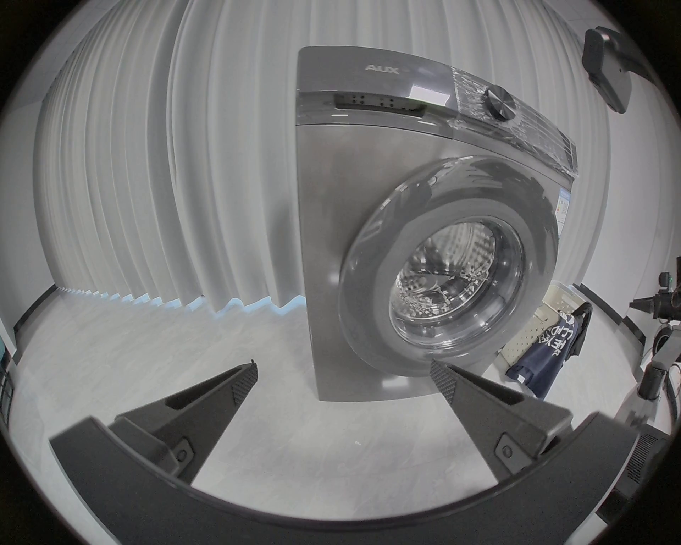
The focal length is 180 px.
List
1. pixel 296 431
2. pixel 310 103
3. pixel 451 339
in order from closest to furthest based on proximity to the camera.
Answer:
pixel 310 103 < pixel 451 339 < pixel 296 431

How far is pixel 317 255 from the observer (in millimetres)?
288

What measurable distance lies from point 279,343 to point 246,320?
25.8 cm

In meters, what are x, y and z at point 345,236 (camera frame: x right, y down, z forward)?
(0.008, -0.053, 0.274)

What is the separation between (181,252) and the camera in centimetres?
81.7

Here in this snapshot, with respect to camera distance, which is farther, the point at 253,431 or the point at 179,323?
the point at 179,323

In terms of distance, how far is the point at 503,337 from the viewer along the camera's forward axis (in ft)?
1.147

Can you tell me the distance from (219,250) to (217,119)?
615 mm

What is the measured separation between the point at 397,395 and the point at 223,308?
0.977m

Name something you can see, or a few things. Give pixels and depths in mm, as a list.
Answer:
- machine (425,235): 264 mm

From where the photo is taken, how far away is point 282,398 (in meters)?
0.547

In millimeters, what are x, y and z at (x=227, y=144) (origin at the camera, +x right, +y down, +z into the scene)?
(-467, -531, 597)

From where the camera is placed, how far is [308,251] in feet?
0.934

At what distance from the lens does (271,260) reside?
82.0 centimetres

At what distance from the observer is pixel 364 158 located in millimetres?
219

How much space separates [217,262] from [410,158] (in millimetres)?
987

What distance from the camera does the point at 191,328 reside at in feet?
2.576

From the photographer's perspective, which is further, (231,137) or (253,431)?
(231,137)
